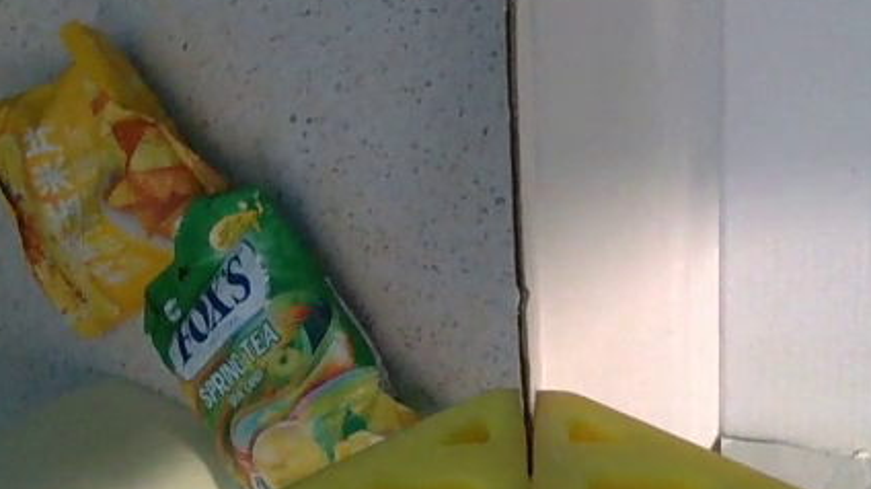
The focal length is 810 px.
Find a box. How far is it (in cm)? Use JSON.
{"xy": [845, 62], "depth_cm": 25.9}
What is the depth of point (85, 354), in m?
0.448
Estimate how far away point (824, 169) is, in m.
0.265
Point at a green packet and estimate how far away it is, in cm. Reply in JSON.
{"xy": [247, 319], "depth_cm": 34.5}
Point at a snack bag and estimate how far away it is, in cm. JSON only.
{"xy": [97, 175], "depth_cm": 36.9}
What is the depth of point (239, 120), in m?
0.372
